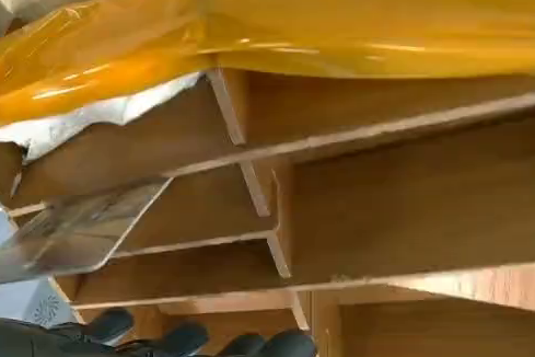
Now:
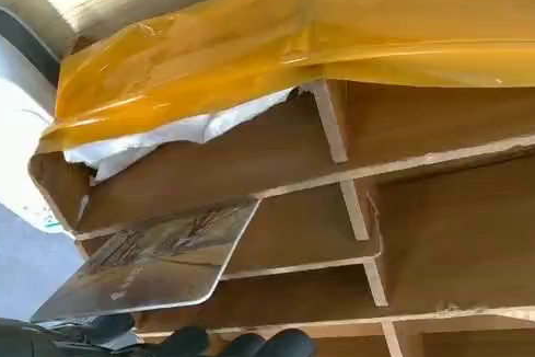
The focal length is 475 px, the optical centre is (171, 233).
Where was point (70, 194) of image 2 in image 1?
[2, 172]
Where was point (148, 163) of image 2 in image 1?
[75, 144]
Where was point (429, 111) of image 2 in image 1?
[317, 98]
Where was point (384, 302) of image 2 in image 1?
[288, 274]
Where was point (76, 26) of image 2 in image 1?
[10, 8]
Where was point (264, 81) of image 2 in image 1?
[168, 67]
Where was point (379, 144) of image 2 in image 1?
[273, 127]
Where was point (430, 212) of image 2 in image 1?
[334, 192]
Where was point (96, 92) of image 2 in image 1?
[23, 74]
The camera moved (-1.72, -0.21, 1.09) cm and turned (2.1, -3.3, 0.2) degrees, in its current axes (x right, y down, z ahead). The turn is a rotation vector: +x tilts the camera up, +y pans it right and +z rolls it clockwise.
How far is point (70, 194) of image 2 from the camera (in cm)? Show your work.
Same point in image 1: (2, 172)
Lens distortion: small
Corrected for the turn = (2, 172) rotated by (-2.1, 3.3, -0.2) degrees = (33, 191)
Shift in x = 33 - 70 = -37 px
Pixels from centre = 33 - 171 = -138 px
Depth = (focal length × move right - pixels from centre × move ahead) / shift = (475 × (-1.72) - (-138) × 1.09) / (-37) = (-817 - (-150.42)) / (-37) = -666.58 / (-37) = 18.0 cm
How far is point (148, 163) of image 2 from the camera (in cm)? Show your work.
Same point in image 1: (75, 144)
Lens distortion: small
Corrected for the turn = (75, 144) rotated by (-2.1, 3.3, -0.2) degrees = (103, 163)
Shift in x = 103 - 148 = -45 px
Pixels from centre = 103 - 171 = -68 px
Depth = (focal length × move right - pixels from centre × move ahead) / shift = (475 × (-1.72) - (-68) × 1.09) / (-45) = (-817 - (-74.12)) / (-45) = -742.88 / (-45) = 16.5 cm
